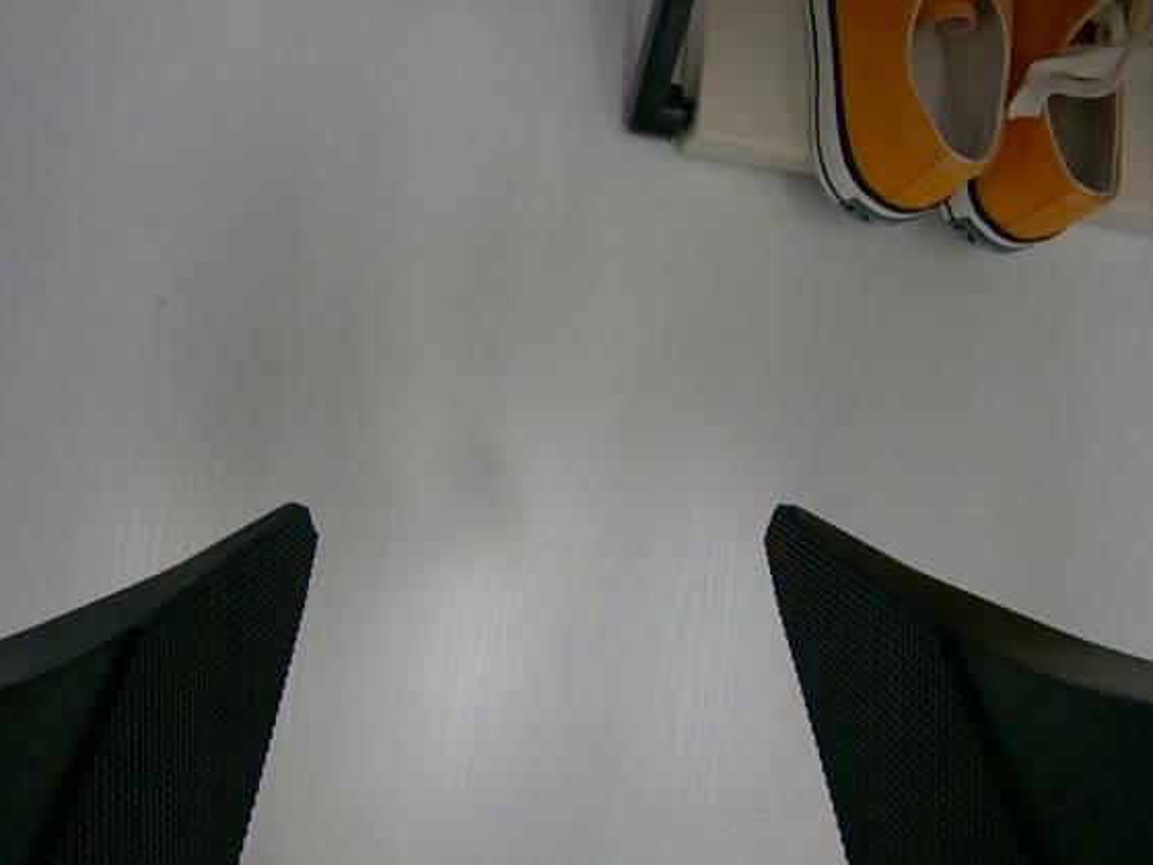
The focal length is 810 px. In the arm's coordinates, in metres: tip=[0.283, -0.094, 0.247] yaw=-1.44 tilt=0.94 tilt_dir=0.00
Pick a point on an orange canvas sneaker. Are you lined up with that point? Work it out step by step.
Orange canvas sneaker: at (911, 9)
Where the gripper would land if lowered vertically: (457, 494)
Error right in the image: about 0.180 m
Error up in the image: about 0.200 m
Image right, in the arm's axes = (cos(yaw), sin(yaw)) = (cos(-1.44), sin(-1.44)) = (0.130, -0.991)
Image up, in the arm's axes = (-sin(yaw), cos(yaw)) = (0.991, 0.130)
Move = error right * image right + error up * image up = 0.180 * (0.130, -0.991) + 0.200 * (0.991, 0.130) = (0.222, -0.152) m
Goal = tip + move = (0.283, -0.094) + (0.222, -0.152) = (0.505, -0.246) m
Length of the move = sqrt(0.222^2 + (-0.152)^2) = 0.269 m
Lined up (within 0.02 m)? 0.269 >= 0.02, so no
